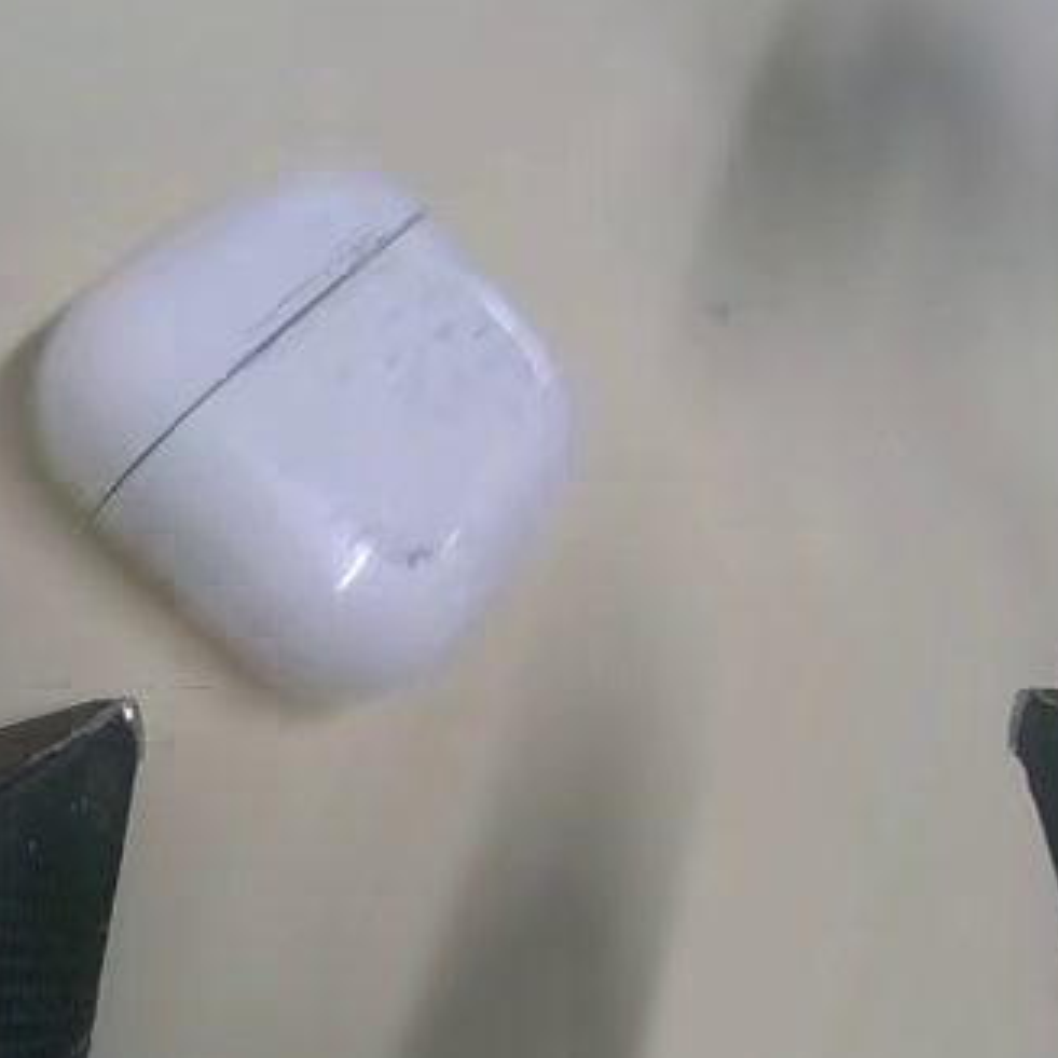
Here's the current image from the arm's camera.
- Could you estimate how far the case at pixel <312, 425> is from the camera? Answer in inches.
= 4.1
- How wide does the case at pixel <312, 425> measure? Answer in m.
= 0.041
